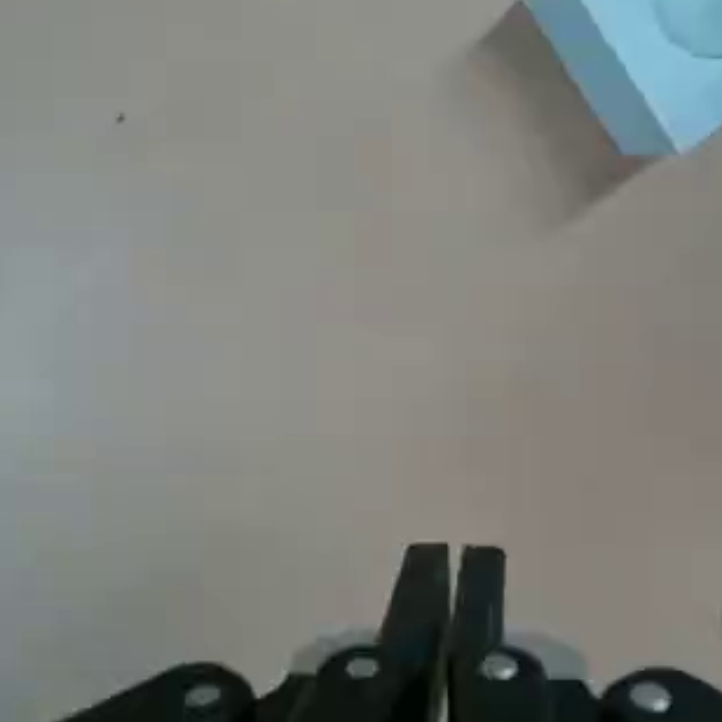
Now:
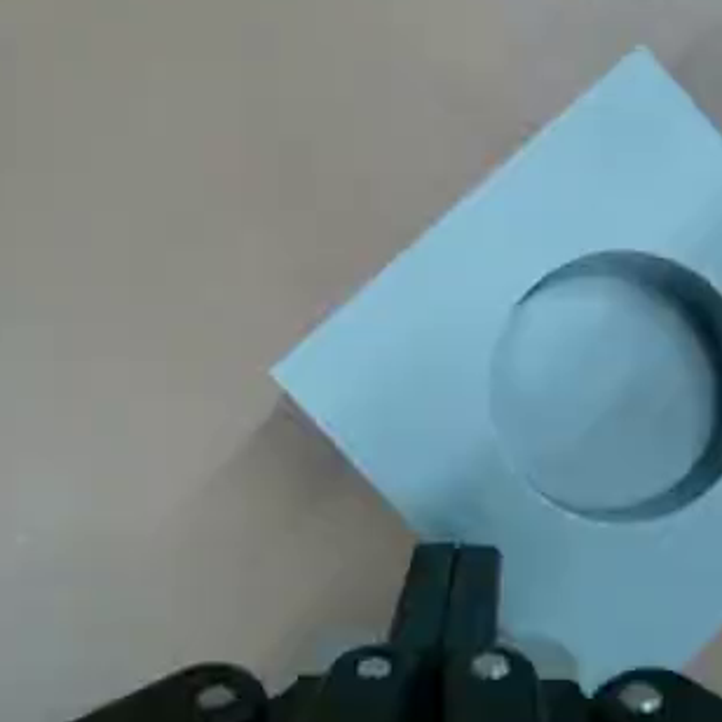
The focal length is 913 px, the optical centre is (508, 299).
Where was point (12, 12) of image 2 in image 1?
out of view
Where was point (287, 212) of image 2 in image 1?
out of view
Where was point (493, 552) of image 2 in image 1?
on the gripper
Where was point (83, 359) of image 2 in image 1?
out of view
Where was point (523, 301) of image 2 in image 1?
out of view
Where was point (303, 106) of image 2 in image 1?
out of view
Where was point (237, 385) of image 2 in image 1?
[476, 9]
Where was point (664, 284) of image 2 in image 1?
out of view
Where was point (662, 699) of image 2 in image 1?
on the gripper
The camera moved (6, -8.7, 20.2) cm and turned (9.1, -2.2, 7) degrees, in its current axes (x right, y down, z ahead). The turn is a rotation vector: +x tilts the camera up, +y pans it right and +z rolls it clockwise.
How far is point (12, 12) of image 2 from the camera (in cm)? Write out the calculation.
In image 1: out of view, so can't triangulate
Depth: about 23.2 cm
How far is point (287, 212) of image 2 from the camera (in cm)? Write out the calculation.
In image 1: out of view, so can't triangulate
Depth: about 24.0 cm
